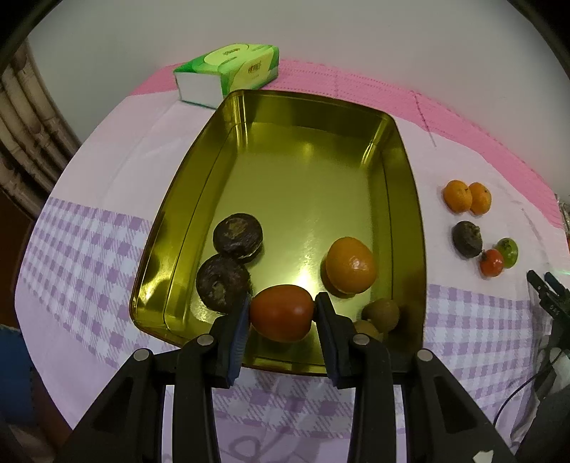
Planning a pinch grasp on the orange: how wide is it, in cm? Roughly 3.9 centimeters.
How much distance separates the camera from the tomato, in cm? Roughly 10.3 centimeters.
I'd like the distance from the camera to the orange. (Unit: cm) Roughly 13.9 centimeters.
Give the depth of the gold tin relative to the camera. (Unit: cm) Roughly 19.8 centimeters.
